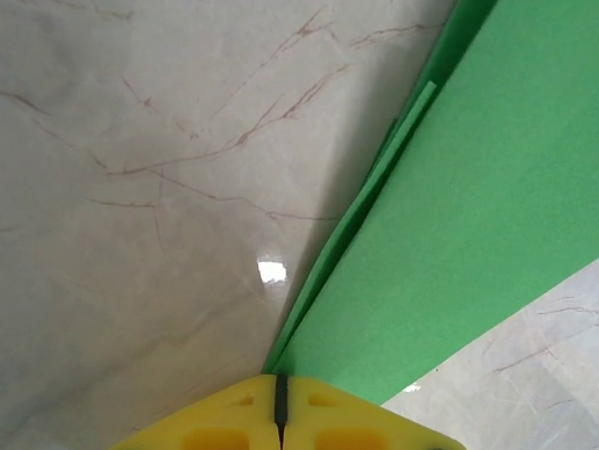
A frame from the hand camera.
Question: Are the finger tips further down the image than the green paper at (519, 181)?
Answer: Yes.

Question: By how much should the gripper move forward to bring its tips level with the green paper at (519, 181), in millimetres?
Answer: Around 33 mm forward.

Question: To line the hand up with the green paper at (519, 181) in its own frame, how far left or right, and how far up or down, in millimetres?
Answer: Go 57 mm to the right and 36 mm up.

